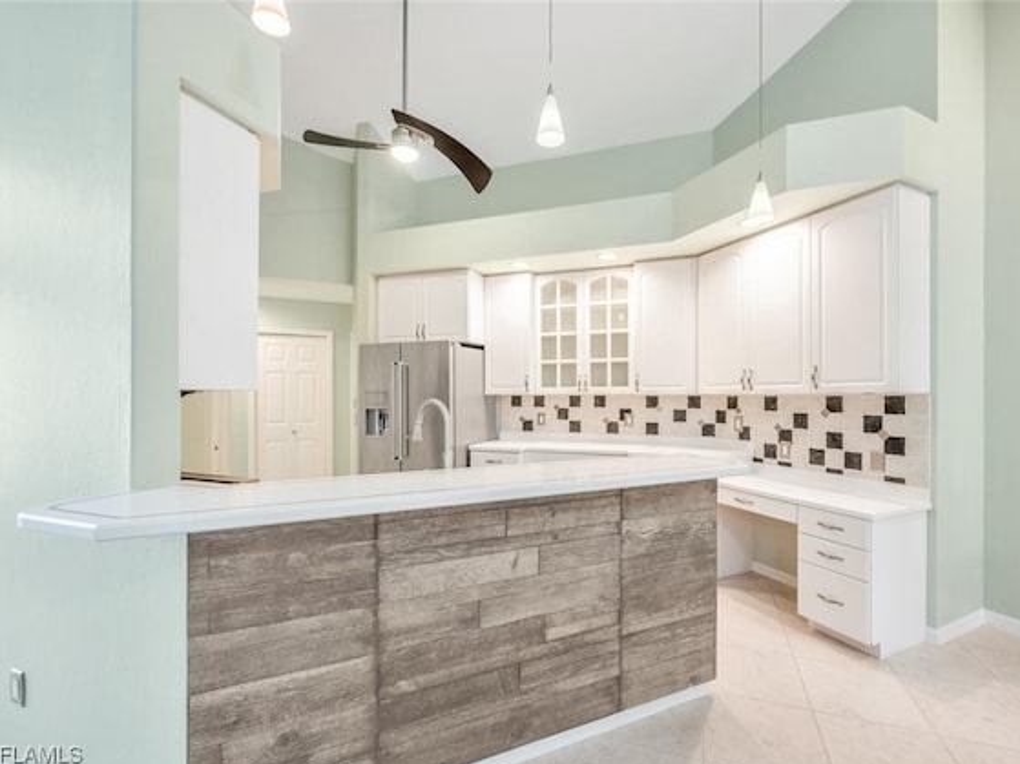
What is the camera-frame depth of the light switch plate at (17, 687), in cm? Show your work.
Edges: (18, 668), (17, 706)
Physical span parallel to the image plane ≈ 12.6 cm
Span in pixels = √((18 − 17)² + (706 − 668)²) = 38 px
Focal length ≈ 510 px
Distance from the camera = focal length × physical span / span in pixels = 510 × 12.6 / 38 = 169.1 cm
